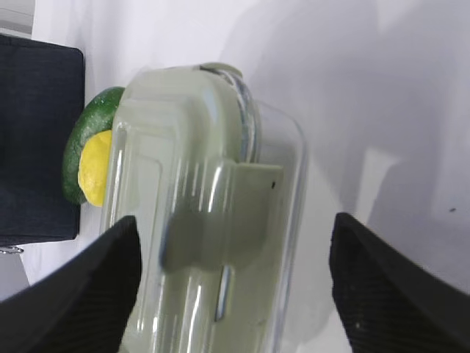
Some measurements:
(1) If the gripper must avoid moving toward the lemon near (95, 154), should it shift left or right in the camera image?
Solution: Right.
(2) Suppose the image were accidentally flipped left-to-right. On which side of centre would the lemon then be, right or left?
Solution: Right.
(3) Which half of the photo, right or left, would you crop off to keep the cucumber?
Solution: Right.
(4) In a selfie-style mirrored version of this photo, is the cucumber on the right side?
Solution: Yes.
